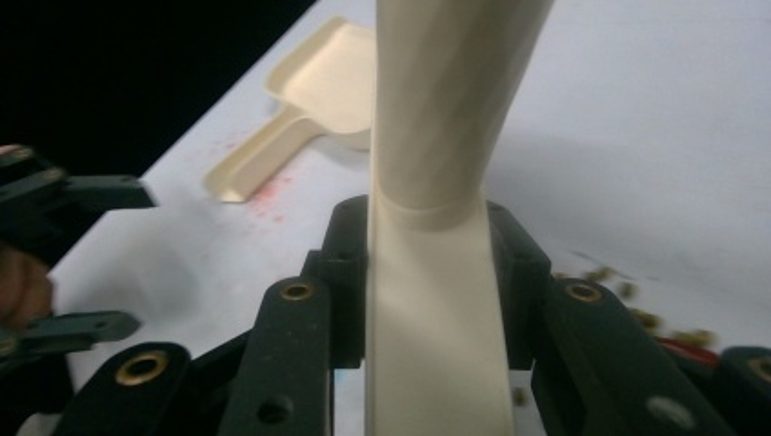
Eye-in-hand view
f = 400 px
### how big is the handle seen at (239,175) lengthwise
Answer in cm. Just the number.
8.4

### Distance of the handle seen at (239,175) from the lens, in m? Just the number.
0.260

